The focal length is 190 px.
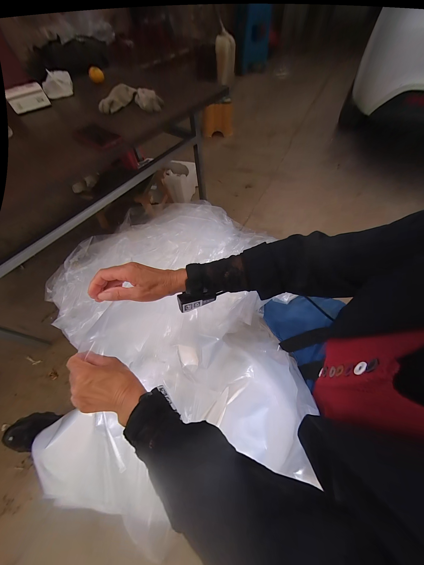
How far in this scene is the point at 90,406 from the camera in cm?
27.7

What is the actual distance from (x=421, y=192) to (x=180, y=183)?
131.3 centimetres

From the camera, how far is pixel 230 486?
0.17m

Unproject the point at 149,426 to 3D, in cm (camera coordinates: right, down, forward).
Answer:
(-7.6, 17.7, 23.6)

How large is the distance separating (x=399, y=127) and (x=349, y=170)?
10.35 inches

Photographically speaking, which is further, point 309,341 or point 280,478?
point 309,341

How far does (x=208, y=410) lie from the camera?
411mm

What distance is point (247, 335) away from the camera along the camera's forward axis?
68.6cm

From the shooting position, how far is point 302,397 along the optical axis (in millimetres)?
339

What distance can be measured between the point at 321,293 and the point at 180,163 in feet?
4.42

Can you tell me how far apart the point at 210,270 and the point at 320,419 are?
0.808 feet

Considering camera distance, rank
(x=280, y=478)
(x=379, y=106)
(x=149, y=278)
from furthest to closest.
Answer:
1. (x=379, y=106)
2. (x=149, y=278)
3. (x=280, y=478)

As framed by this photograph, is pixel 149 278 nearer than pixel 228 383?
Yes

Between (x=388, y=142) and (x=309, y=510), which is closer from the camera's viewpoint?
(x=309, y=510)

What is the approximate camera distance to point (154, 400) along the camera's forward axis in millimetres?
275

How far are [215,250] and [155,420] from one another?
0.45 m

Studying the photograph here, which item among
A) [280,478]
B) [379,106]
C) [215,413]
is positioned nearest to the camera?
[280,478]

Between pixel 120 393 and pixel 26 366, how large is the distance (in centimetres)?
83.4

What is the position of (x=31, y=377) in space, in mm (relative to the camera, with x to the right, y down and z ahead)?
(-719, 380, 768)

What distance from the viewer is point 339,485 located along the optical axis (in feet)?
0.57

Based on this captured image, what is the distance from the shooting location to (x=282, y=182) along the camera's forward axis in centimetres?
128.0

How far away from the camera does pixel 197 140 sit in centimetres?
92.7

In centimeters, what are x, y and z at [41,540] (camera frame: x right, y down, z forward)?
(-47.6, 72.0, 53.6)
